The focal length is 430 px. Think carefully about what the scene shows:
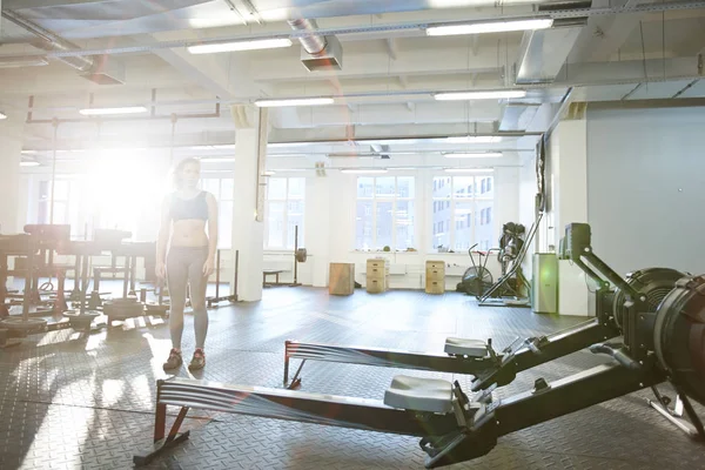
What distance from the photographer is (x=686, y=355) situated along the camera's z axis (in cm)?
149

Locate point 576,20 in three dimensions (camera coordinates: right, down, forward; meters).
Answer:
(2.18, -2.09, 4.19)

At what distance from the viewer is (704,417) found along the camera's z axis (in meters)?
2.37

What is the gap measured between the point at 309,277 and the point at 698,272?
8797 millimetres

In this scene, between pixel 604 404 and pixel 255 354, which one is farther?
pixel 255 354

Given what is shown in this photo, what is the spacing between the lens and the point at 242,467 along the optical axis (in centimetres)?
169

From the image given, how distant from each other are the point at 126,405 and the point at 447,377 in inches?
80.9

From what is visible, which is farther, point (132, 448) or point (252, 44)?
point (252, 44)

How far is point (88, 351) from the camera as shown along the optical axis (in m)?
3.61

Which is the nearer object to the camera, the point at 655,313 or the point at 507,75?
the point at 655,313

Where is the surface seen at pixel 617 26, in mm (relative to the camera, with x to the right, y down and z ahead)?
(3232, -2544, 5254)

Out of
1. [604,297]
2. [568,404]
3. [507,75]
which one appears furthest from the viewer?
[507,75]

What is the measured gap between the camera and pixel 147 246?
612 centimetres

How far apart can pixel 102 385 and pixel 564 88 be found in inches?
245

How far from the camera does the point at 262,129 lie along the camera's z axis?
7.95 m

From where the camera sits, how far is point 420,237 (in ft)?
40.2

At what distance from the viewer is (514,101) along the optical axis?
21.9 ft

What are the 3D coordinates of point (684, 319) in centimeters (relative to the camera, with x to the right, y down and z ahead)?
(115, 29, 150)

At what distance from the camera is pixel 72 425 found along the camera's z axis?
2.05 meters

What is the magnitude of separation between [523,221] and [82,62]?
945 cm

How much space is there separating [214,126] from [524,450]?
952 cm

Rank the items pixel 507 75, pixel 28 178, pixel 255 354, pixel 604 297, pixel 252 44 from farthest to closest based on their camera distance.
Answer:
pixel 28 178 > pixel 507 75 > pixel 252 44 > pixel 255 354 > pixel 604 297

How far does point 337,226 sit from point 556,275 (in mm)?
6655
